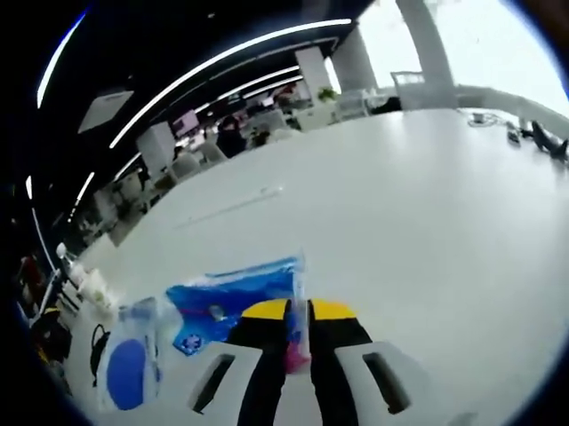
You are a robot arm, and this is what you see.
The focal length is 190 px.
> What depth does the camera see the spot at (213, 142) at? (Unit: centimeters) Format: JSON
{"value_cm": 198.0}
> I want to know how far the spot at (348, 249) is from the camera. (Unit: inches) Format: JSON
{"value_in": 7.2}
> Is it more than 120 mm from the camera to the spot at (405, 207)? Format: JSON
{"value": true}
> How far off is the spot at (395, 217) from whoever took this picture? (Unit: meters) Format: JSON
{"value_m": 0.195}
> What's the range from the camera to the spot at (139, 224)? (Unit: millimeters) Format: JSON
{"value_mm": 630}
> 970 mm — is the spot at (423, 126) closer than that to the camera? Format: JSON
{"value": true}
